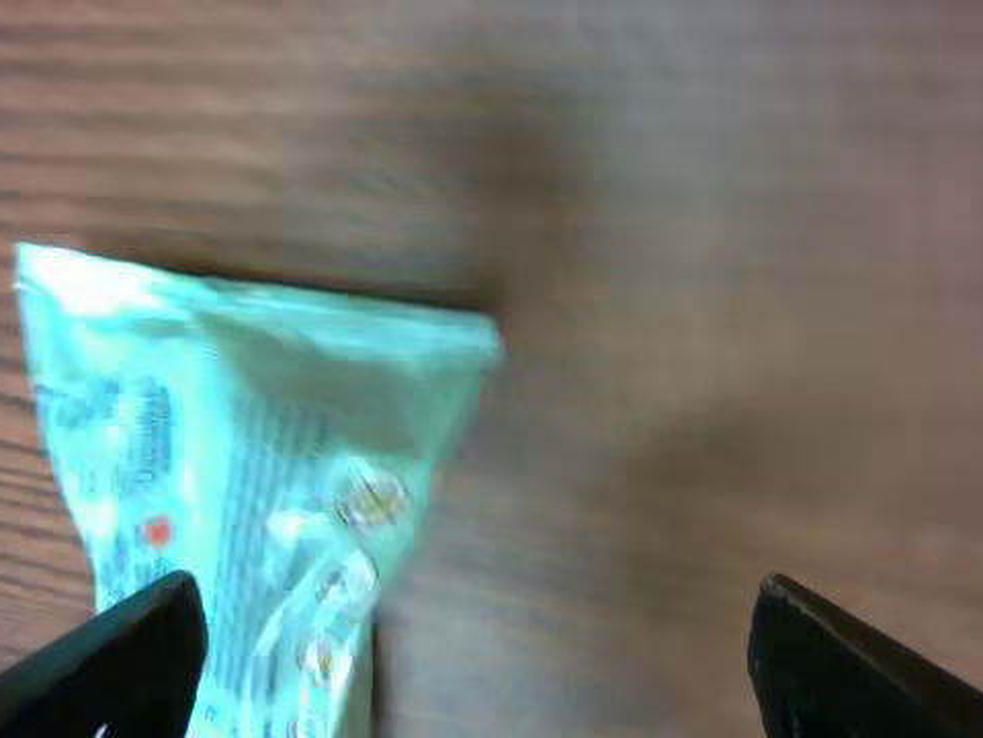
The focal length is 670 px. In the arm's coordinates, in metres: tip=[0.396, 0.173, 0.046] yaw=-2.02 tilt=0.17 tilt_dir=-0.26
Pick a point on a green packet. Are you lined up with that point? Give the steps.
Green packet: pixel (254, 406)
Where the gripper would land: (481, 465)
Gap right in the image ≈ -0.040 m
Gap up in the image ≈ 0.019 m
Image right, in the arm's axes = (cos(yaw), sin(yaw)) = (cos(-2.02), sin(-2.02)) = (-0.434, -0.901)
Image up, in the arm's axes = (-sin(yaw), cos(yaw)) = (0.901, -0.434)
Move = gap right × image right + gap up × image up = -0.040 × (-0.434, -0.901) + 0.019 × (0.901, -0.434) = (0.034, 0.028) m
New position = tip + move = (0.396, 0.173) + (0.034, 0.028) = (0.430, 0.201) m
Length of the move = √(0.034² + 0.028²) = 0.044 m
Lined up (within 0.02 m)? 0.044 ≥ 0.02, so no
